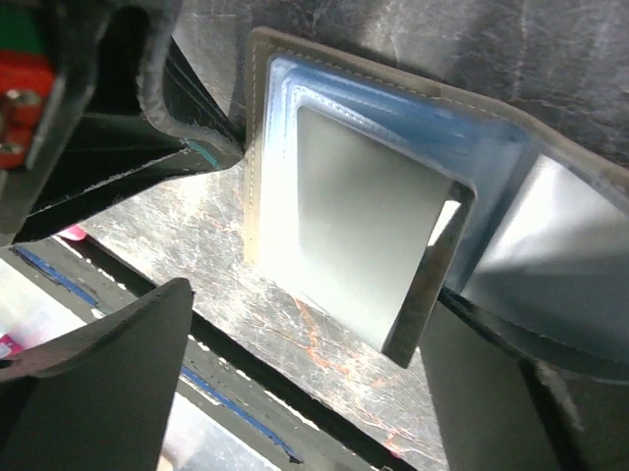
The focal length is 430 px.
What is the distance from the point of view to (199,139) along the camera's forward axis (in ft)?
0.388

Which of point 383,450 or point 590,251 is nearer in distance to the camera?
point 590,251

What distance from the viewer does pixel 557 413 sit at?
0.217ft

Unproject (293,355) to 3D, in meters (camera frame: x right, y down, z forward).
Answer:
(-0.012, 0.067, 0.236)

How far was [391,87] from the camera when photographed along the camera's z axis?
0.363 ft

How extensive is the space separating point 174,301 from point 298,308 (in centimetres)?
8.7

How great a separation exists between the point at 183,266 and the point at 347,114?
0.514ft

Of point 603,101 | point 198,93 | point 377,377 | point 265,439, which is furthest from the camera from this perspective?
point 265,439

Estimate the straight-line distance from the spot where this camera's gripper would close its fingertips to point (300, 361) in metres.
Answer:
0.101

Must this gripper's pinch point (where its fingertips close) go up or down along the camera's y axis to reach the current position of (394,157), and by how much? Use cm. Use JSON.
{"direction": "up", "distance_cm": 3.8}

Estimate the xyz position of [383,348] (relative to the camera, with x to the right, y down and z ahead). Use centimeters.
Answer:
(2.4, 3.9, 14.7)

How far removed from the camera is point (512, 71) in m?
0.100

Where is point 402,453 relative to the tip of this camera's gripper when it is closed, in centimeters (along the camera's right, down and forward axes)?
(5.4, 10.7, 9.1)

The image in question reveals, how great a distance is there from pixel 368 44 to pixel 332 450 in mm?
258

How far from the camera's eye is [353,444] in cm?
26.8

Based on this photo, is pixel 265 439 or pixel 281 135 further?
pixel 265 439

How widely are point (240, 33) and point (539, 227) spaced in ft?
0.340

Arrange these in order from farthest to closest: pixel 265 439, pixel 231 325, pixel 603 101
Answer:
pixel 265 439, pixel 231 325, pixel 603 101

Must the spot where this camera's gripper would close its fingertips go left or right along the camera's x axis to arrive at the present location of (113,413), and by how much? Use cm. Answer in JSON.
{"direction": "left", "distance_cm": 3.8}

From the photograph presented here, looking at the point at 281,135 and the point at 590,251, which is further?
the point at 281,135

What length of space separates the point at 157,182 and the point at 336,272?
67mm

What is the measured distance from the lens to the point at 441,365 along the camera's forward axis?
12.1 centimetres

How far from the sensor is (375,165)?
11.7cm

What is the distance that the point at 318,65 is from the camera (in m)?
0.117

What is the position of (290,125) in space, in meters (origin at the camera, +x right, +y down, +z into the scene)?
(-0.007, -0.033, 0.128)

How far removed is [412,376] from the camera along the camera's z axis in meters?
0.192
